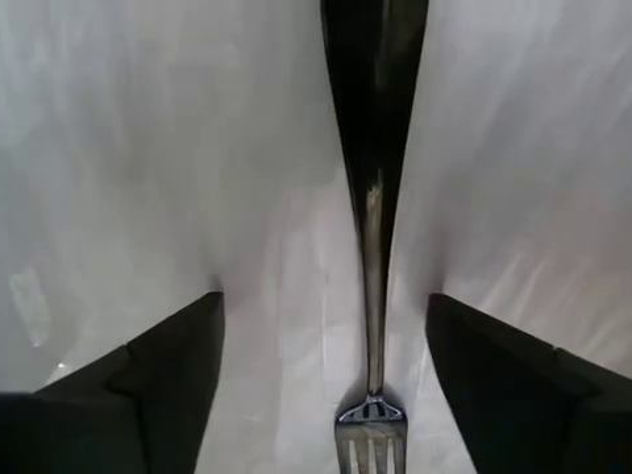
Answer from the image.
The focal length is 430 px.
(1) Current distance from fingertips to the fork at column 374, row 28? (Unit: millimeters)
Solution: 65 mm
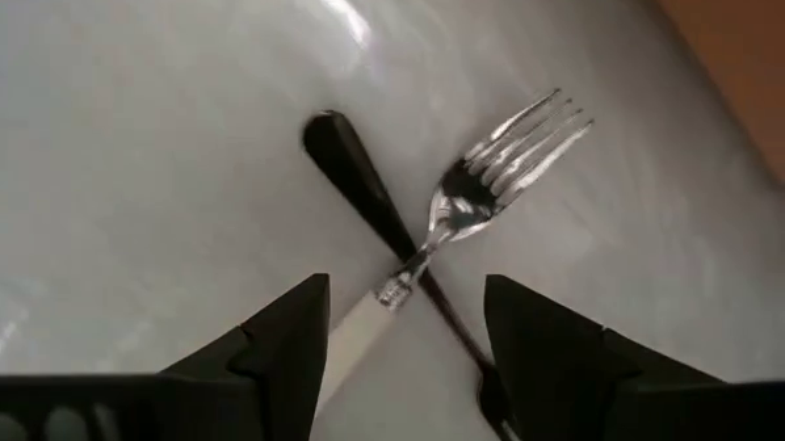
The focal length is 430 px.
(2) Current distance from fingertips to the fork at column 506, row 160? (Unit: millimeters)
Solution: 70 mm
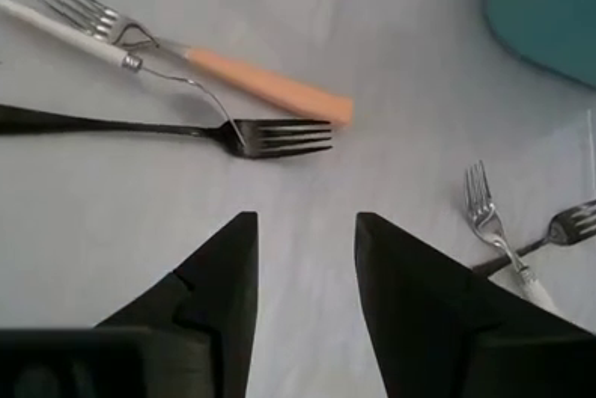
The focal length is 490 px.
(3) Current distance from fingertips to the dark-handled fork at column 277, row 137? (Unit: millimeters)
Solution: 195 mm
